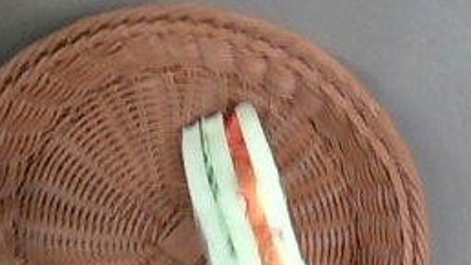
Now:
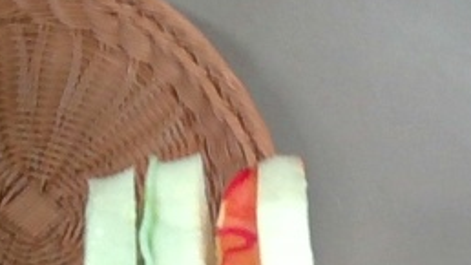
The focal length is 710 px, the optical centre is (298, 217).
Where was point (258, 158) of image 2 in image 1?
[402, 179]
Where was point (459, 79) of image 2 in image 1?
out of view
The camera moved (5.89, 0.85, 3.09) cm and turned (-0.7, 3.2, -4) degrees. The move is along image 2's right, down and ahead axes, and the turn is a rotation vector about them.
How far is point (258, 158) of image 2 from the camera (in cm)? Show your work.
Match in image 1: (402, 179)
Lens distortion: small
Corrected for the turn = (402, 179) rotated by (0.7, -3.2, 4) degrees = (365, 177)
Parallax in x = 365 - 258 = 107 px
Pixels from centre = 365 - 298 = 67 px
Depth = (focal length · move right - pixels from centre · move ahead) / parallax = (710 · 5.89 - 67 · 3.09) / 107 = (4181.9 - 207.03) / 107 = 3974.87 / 107 = 37.1 cm
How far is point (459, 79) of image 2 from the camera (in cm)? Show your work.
Match in image 1: out of view, so can't triangulate
Depth by eye ≈ 42.8 cm
